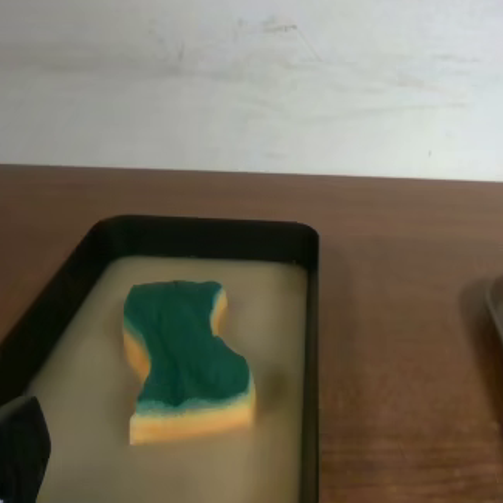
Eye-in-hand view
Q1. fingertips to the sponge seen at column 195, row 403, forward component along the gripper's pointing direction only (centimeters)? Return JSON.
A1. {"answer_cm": 13.9}

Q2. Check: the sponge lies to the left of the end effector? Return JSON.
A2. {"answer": true}

